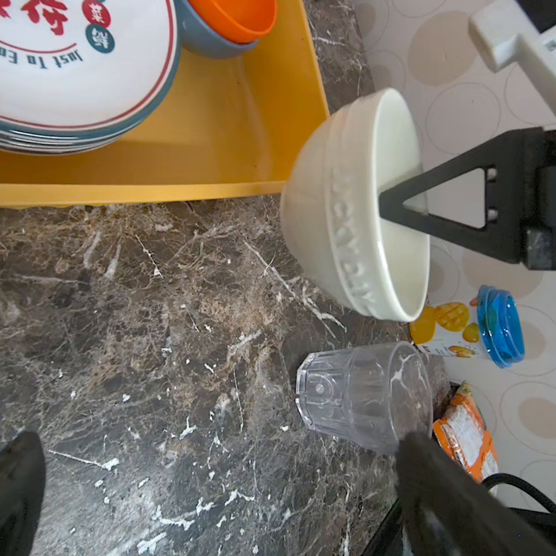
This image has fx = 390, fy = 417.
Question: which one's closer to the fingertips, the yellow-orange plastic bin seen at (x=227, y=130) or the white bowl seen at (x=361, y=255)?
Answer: the white bowl

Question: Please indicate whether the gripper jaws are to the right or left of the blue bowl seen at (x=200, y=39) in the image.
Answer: right

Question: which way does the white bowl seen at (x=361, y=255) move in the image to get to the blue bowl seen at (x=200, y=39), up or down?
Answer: up

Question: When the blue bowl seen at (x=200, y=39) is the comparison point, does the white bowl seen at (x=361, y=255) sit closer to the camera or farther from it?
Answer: closer

